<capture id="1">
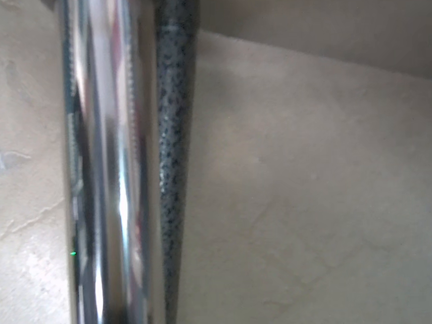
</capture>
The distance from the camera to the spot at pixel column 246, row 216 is 0.124 meters.
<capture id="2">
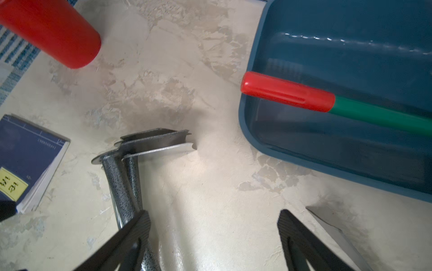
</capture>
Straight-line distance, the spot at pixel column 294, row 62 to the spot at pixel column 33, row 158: 0.532 meters.
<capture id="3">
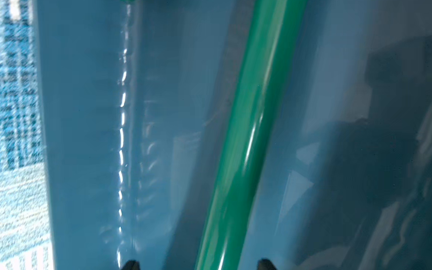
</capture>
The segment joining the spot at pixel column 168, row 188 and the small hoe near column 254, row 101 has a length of 0.135 meters.
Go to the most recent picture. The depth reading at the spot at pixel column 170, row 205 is 0.220 meters.
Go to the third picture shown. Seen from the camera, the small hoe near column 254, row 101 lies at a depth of 0.111 meters.
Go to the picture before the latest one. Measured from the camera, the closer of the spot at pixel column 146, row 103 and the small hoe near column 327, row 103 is the small hoe near column 327, row 103.
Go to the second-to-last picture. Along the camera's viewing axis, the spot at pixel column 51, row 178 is 0.299 meters out.
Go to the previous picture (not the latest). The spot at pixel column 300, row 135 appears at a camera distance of 0.251 meters.
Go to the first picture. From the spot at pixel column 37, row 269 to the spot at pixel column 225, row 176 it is 0.080 meters.
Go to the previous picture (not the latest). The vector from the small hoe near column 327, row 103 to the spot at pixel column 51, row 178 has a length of 0.487 meters.
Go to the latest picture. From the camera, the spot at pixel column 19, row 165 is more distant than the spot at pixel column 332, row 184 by 0.107 meters.
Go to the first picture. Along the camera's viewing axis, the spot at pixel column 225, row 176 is 0.124 meters out.
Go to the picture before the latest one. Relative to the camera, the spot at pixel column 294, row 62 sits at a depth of 0.279 meters.
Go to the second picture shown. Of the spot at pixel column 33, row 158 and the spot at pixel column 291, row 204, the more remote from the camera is the spot at pixel column 33, row 158.
